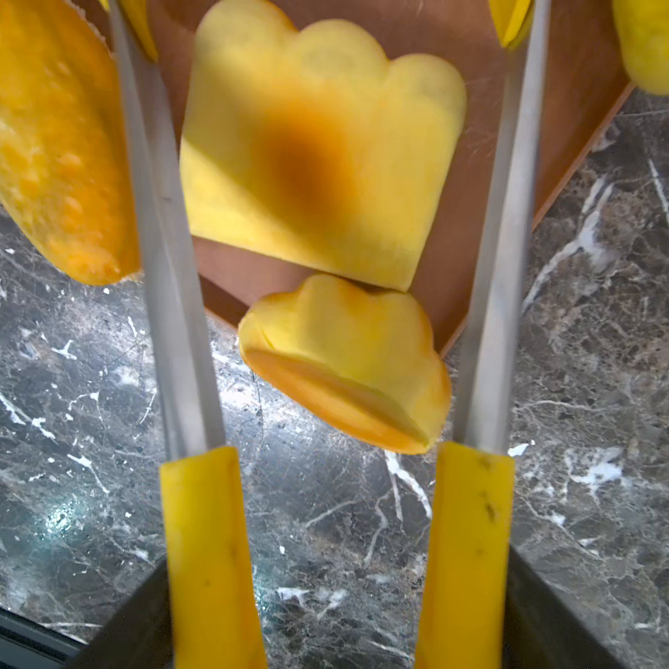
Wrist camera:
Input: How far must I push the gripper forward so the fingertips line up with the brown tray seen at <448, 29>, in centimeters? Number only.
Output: 13
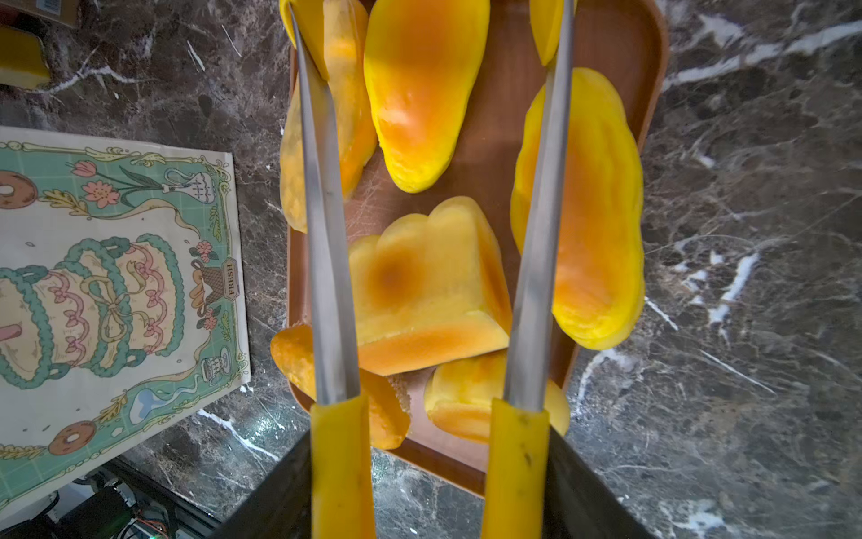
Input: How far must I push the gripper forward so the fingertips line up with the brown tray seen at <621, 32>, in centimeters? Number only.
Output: 12
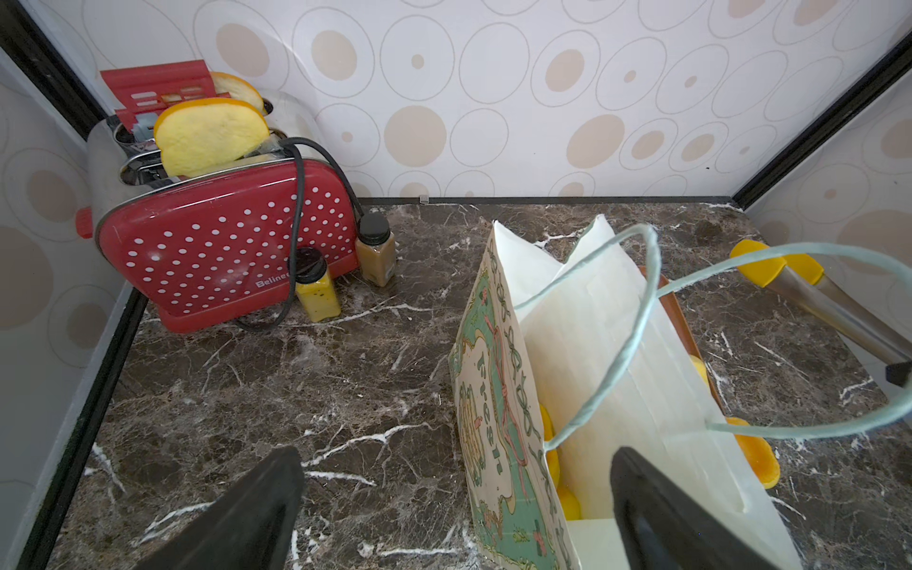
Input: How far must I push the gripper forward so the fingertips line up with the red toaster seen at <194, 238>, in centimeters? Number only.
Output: 25
